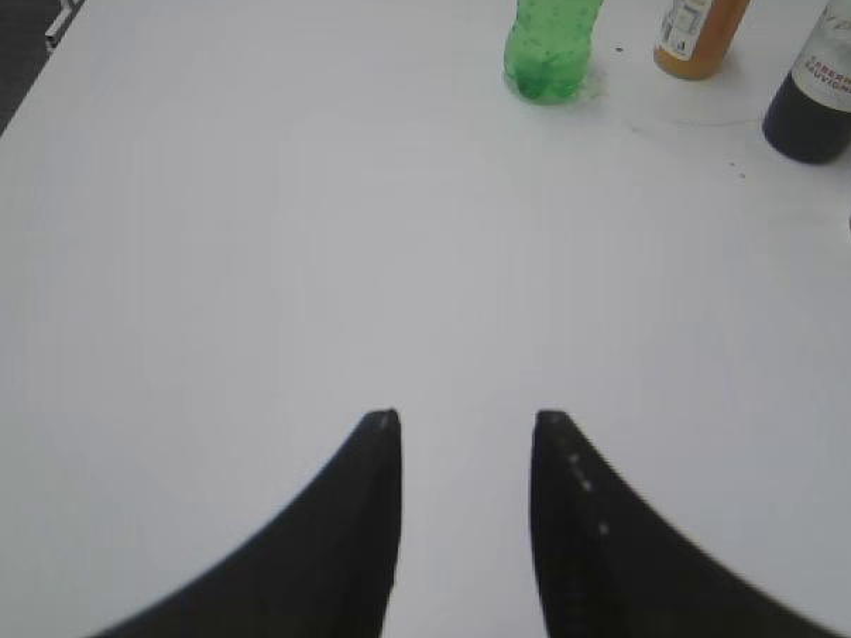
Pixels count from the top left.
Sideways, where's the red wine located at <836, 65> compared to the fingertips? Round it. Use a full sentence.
For the fingers to line up with the red wine located at <836, 65>, the hand should shift 21 cm to the right.
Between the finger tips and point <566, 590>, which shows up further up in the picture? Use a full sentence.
In the picture, the finger tips appear further up.
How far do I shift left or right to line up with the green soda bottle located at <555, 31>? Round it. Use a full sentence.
The lateral offset of the green soda bottle located at <555, 31> from the gripper fingertips is 6 cm to the right.
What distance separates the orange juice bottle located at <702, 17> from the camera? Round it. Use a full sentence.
In this image, the depth of the orange juice bottle located at <702, 17> is roughly 46 cm.
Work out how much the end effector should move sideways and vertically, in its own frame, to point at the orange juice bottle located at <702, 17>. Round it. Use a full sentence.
Aligning the claw with the orange juice bottle located at <702, 17> in the end effector's frame takes 16 cm to the right and 7 cm up.
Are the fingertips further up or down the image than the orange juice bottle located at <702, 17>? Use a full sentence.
The fingertips are further down in the image.
